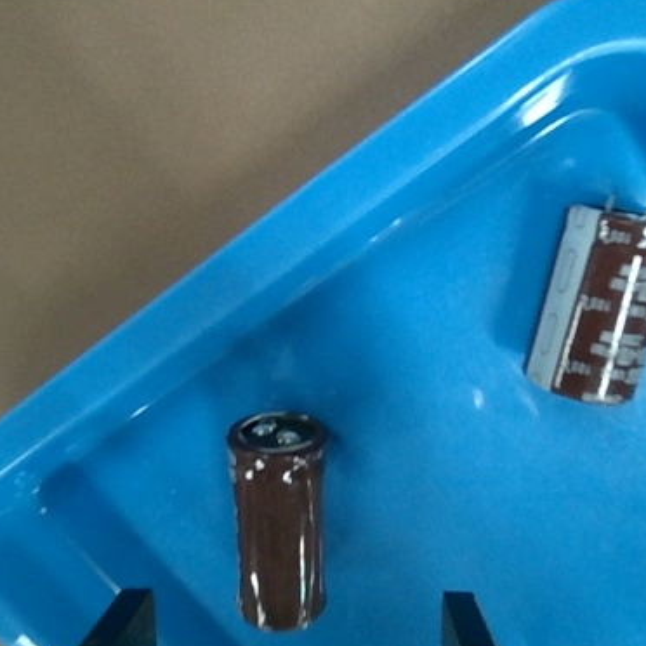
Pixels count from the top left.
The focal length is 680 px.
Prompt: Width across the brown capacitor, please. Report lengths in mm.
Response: 25 millimeters

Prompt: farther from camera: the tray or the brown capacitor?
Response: the brown capacitor

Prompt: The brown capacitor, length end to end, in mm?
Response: 66 millimeters

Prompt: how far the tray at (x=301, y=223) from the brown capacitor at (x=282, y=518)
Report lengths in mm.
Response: 83 millimeters

